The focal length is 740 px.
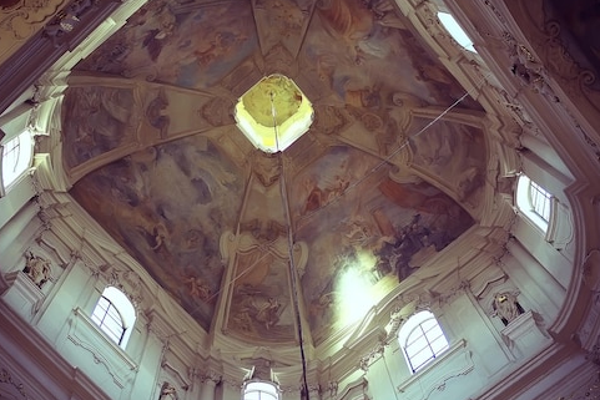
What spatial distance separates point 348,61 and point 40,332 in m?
10.1

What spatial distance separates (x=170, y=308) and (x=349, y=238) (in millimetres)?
4942

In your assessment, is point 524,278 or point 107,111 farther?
point 107,111

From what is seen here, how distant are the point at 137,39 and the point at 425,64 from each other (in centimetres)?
642

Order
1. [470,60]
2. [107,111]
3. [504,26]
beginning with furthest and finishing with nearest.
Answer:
[107,111] → [470,60] → [504,26]

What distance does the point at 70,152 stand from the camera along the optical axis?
16126 mm

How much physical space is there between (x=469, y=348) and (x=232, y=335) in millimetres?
5894

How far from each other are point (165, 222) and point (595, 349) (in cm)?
1068

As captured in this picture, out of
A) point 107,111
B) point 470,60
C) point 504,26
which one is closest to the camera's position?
point 504,26

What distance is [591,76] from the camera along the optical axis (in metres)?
8.90

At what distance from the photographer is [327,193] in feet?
64.3

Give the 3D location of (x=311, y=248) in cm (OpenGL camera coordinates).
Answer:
(29, -126, -1905)

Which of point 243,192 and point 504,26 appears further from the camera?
point 243,192

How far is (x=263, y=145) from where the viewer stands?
20661mm

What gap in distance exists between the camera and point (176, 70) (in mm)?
18208

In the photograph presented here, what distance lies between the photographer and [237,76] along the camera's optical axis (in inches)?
766

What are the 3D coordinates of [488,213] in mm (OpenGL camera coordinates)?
(4026, -295, -15882)

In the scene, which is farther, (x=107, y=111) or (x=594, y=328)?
(x=107, y=111)

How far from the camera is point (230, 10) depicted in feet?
57.9

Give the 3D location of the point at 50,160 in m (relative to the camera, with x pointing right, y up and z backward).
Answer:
(-5.14, 0.82, -15.09)

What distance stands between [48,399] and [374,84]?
35.8 ft

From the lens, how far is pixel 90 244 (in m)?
15.4

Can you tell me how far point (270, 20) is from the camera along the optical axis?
18355mm
